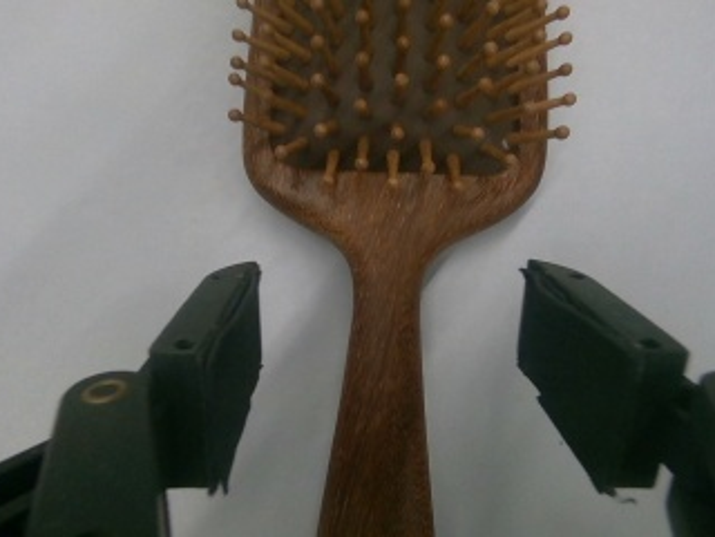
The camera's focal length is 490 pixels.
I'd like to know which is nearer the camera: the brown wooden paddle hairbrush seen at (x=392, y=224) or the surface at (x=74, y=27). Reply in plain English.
The brown wooden paddle hairbrush seen at (x=392, y=224) is closer to the camera.

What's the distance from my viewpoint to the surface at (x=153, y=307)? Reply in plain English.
Somewhere near 139 mm.

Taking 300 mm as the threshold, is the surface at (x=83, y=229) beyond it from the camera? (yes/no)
no

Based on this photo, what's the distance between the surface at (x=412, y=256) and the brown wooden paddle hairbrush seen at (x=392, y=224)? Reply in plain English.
They're about 10 mm apart.

